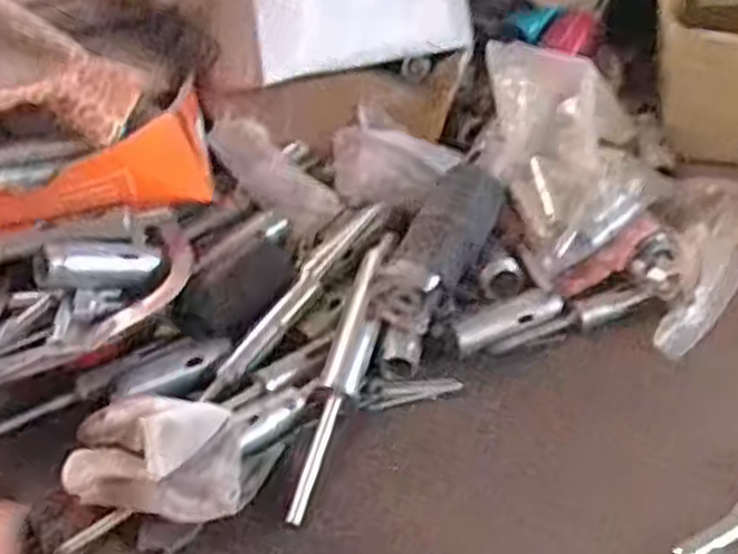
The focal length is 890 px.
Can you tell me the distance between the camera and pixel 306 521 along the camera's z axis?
17.56 inches

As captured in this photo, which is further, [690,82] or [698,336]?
[690,82]

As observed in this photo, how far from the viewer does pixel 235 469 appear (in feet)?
1.45

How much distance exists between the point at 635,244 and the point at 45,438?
0.37 meters

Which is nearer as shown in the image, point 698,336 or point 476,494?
point 476,494

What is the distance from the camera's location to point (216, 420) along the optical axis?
446 mm

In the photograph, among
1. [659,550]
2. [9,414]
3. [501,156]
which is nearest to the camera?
[659,550]

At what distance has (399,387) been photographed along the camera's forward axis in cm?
50.7

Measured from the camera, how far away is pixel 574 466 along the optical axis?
464 millimetres

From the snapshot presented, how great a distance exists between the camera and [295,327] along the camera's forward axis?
53.3 cm

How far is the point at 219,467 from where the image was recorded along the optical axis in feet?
1.44

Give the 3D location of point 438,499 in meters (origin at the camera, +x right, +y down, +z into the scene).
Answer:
(0.036, 0.116, 0.456)

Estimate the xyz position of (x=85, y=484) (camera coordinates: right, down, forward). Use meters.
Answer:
(-0.137, 0.101, 0.438)

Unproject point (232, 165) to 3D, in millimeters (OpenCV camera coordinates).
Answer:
(-90, -74, 612)

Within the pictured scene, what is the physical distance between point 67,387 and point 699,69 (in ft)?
1.49

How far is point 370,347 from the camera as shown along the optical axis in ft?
1.67

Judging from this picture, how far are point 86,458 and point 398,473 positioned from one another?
0.513 feet

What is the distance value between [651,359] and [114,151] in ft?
1.08

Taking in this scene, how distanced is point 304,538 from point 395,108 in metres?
0.30

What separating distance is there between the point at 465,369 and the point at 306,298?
10.3 centimetres

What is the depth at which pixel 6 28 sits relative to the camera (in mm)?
533

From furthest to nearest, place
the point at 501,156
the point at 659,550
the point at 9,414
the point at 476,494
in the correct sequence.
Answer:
the point at 501,156, the point at 9,414, the point at 476,494, the point at 659,550

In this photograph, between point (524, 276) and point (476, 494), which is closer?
point (476, 494)
